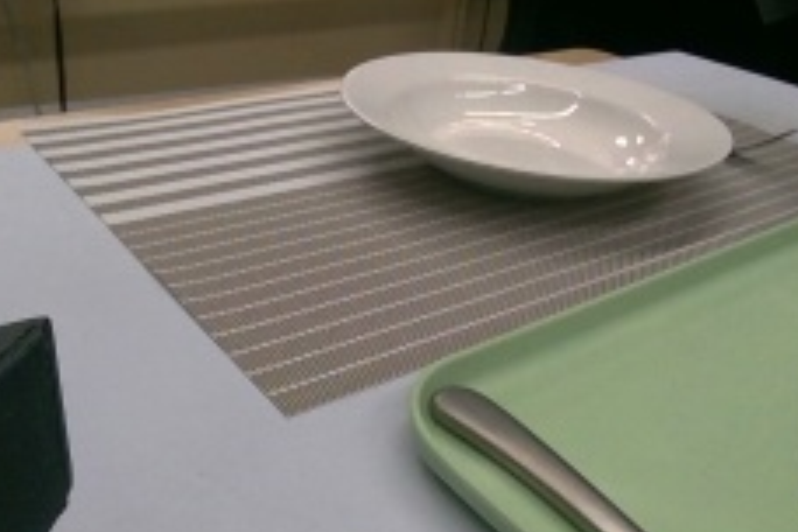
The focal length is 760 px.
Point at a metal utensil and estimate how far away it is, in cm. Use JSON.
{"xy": [463, 407], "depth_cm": 23.5}
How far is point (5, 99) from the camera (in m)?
1.479
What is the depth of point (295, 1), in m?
1.756
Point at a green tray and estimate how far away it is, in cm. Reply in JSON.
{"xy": [663, 383], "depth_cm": 26.7}
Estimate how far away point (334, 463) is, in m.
0.226
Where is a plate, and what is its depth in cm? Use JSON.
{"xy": [533, 127], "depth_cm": 47.8}
